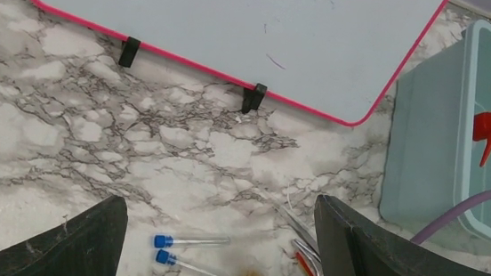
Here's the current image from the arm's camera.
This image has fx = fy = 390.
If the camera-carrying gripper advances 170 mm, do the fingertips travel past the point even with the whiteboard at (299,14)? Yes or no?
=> No
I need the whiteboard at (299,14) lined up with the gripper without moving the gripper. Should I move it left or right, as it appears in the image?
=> Left
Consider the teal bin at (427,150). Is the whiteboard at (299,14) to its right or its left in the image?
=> Left
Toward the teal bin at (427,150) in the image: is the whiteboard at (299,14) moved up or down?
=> Down
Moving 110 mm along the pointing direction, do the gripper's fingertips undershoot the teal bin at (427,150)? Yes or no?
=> Yes
